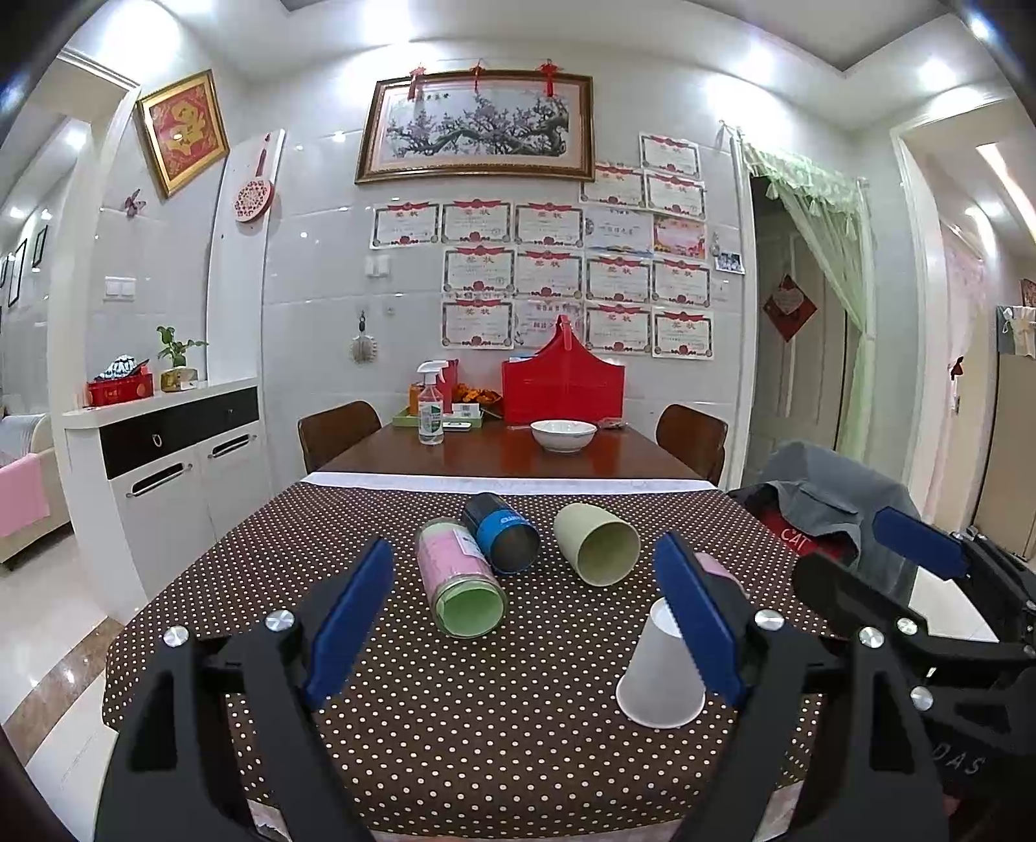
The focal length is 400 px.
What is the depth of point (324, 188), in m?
1.30
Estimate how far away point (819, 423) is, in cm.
189.6
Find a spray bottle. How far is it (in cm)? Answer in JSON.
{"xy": [429, 401], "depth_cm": 101.6}
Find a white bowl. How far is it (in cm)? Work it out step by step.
Location: (559, 436)
Opposite edges: (533, 436), (593, 436)
Apparent span = 593 - 533 = 60 px
True span ≈ 14.6 cm
Depth = focal length * true span / apparent span = 400 * 14.6 / 60 = 97.3 cm
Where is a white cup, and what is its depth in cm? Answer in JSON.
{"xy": [660, 691], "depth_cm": 22.1}
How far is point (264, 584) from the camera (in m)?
0.36
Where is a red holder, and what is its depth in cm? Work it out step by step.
Location: (563, 381)
Opposite edges: (502, 371), (623, 368)
Apparent span = sqrt((623 - 502)^2 + (371 - 368)^2) = 121 px
True span ≈ 40.8 cm
Depth = focal length * true span / apparent span = 400 * 40.8 / 121 = 134.9 cm
